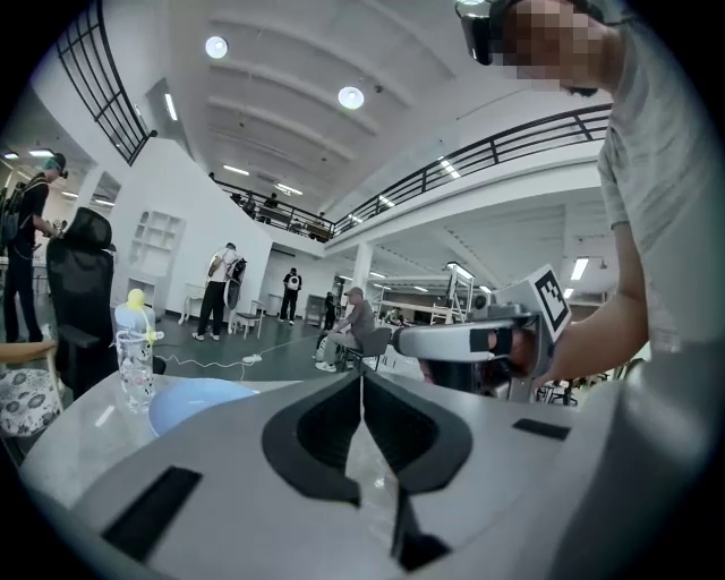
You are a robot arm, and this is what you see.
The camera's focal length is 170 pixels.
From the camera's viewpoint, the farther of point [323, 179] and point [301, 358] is point [323, 179].
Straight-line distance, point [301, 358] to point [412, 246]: 320 cm.
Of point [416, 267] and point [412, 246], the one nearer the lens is point [412, 246].
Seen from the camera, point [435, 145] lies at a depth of 314 cm.
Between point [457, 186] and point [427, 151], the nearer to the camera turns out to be point [457, 186].
